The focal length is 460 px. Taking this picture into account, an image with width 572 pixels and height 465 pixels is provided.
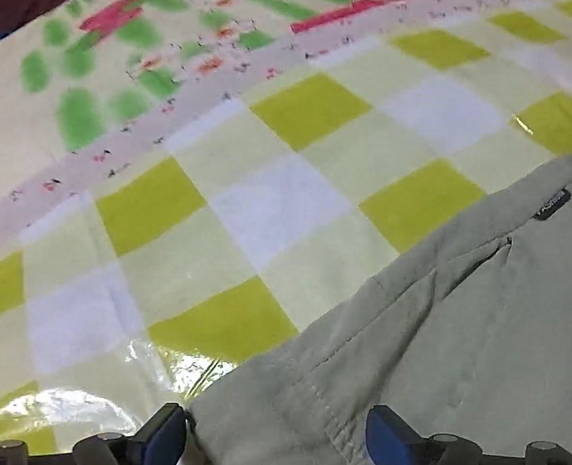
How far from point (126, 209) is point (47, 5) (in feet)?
5.18

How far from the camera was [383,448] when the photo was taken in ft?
0.36

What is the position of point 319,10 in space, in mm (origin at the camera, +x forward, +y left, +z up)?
(362, -29, 194)

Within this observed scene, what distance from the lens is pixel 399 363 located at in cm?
14.4

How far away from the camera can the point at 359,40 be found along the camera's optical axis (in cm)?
31.0

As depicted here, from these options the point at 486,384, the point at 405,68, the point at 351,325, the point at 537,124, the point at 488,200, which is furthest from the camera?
the point at 405,68

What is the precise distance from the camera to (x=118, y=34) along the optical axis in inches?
18.26

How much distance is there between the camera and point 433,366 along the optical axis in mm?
141

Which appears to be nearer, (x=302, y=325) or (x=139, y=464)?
(x=139, y=464)

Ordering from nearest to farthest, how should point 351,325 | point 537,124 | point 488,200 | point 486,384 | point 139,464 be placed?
1. point 139,464
2. point 486,384
3. point 351,325
4. point 488,200
5. point 537,124

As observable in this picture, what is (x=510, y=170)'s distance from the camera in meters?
0.20

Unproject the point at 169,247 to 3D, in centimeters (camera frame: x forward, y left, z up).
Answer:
(21.6, 5.6, -0.7)

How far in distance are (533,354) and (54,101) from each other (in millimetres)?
424

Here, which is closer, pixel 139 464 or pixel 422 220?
pixel 139 464

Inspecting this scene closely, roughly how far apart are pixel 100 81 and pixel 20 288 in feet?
0.77

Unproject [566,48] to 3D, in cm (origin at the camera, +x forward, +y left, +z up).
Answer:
(28.1, -21.2, 15.0)

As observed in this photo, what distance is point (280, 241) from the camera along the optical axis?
0.20 metres

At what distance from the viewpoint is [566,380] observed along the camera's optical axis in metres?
0.12

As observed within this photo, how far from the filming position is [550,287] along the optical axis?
0.15 meters

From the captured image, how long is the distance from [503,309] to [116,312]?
6.35 inches

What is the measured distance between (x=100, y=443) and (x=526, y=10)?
17.22 inches

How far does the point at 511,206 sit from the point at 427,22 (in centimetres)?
20.2

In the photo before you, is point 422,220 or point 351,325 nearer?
point 351,325
